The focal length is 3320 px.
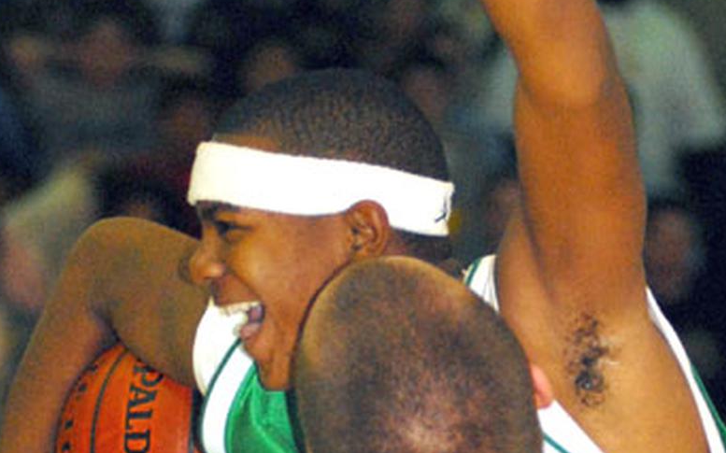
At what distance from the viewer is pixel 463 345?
3.76 metres

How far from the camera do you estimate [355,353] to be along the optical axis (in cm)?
375

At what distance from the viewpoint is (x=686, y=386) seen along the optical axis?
504cm

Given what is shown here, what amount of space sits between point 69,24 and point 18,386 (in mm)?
4575

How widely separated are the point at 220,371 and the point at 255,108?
0.78 meters

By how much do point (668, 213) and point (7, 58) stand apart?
9.70 feet

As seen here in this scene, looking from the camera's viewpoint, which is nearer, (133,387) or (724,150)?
(133,387)

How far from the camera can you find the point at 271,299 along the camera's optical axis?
16.6ft

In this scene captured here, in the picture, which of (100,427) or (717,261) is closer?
(100,427)

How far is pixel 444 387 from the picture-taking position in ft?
12.1

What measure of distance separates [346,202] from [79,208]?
3778 millimetres

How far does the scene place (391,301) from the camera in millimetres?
3800

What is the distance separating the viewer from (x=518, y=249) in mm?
4816

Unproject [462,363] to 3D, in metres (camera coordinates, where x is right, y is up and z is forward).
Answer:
(0.11, -0.15, 3.73)

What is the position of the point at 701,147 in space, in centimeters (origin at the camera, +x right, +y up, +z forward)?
(107, 25, 1051)

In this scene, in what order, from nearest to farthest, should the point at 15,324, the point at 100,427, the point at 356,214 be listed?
the point at 356,214, the point at 100,427, the point at 15,324

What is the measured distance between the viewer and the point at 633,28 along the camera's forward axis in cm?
1113

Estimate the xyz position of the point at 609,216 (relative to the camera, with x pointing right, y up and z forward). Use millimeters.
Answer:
(334, 14, 4500)

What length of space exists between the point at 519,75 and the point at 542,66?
0.42 feet

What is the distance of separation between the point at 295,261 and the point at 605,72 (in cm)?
93

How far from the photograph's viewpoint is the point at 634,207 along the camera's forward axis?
4539 millimetres

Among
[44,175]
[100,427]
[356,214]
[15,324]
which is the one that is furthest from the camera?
[44,175]
